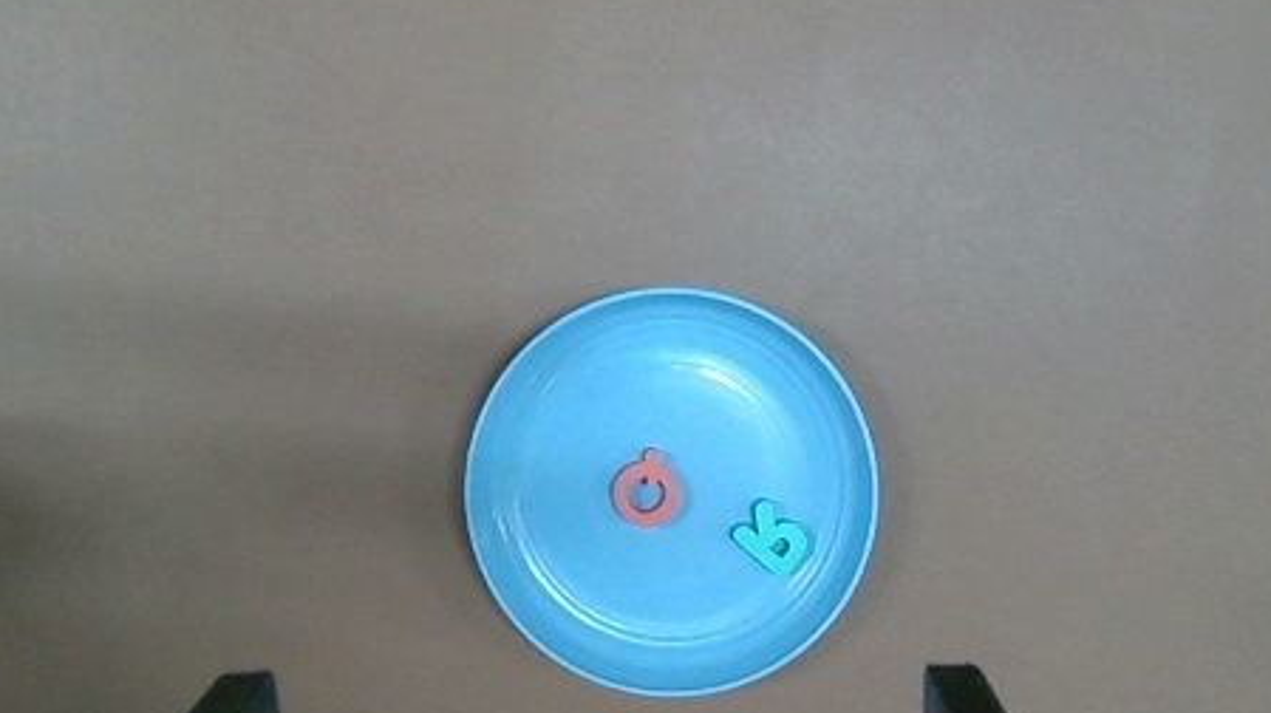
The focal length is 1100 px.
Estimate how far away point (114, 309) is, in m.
0.55
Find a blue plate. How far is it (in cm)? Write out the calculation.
Position in the image: (675, 465)
Opposite edges: (465, 492), (876, 492)
Span in pixels = 876 - 465 = 411 px
Actual span ≈ 19.6 cm
Distance = focal length * actual span / span in pixels = 1100 * 19.6 / 411 = 52.5 cm
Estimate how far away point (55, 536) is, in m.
0.55
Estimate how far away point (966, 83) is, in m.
0.54
